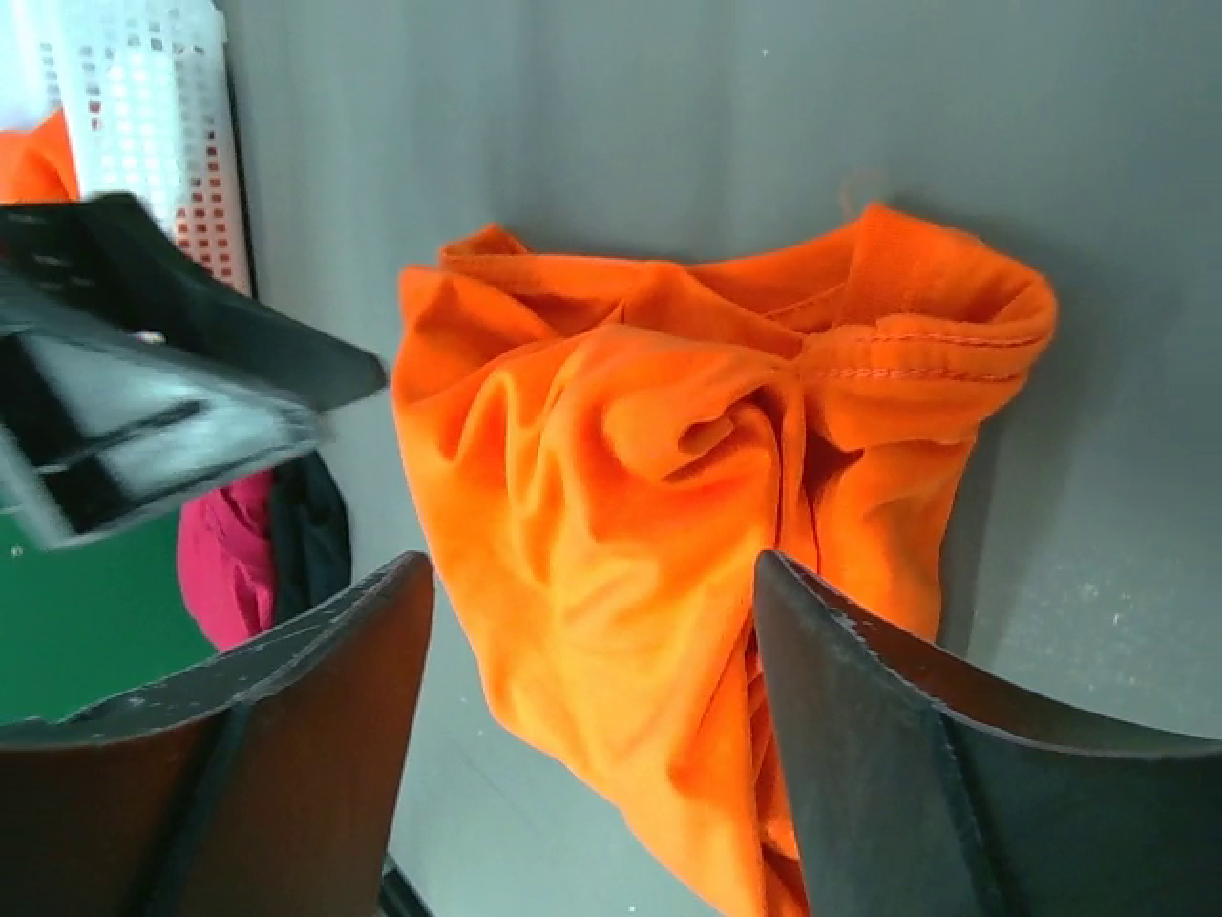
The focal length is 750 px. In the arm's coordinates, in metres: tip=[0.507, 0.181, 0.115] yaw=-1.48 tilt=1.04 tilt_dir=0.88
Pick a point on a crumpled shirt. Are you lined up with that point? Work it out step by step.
Crumpled shirt: at (707, 478)
Where the gripper would land, going straight down: (707, 533)
Offset right in the image ≈ 0.000 m
Offset up in the image ≈ 0.013 m
Image right, in the arm's axes = (cos(yaw), sin(yaw)) = (cos(-1.48), sin(-1.48)) = (0.091, -0.996)
Image up, in the arm's axes = (-sin(yaw), cos(yaw)) = (0.996, 0.091)
Move = offset right × image right + offset up × image up = 0.000 × (0.091, -0.996) + 0.013 × (0.996, 0.091) = (0.013, 0.001) m
Target = tip + move = (0.507, 0.181) + (0.013, 0.001) = (0.520, 0.182) m
Distance to move = √(0.013² + 0.001²) = 0.013 m
Lined up (within 0.02 m)? 0.013 < 0.02, so yes
